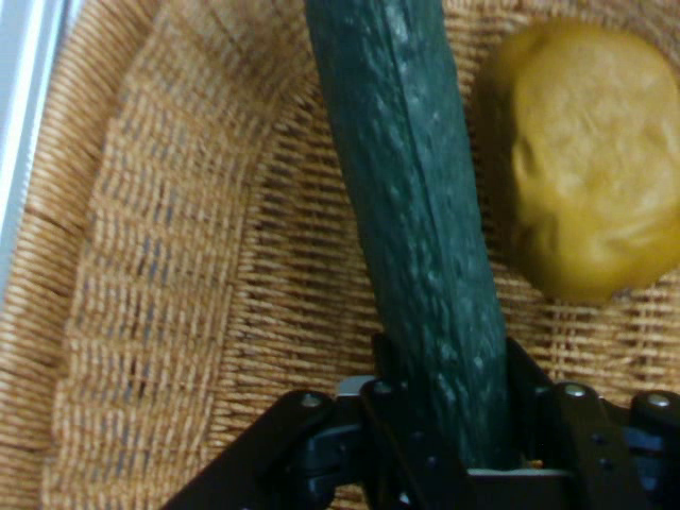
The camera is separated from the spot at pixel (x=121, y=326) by 8.2 inches.
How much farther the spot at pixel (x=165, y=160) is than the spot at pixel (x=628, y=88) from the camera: 1.6 inches.
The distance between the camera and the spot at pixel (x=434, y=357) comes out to 5.9 inches.
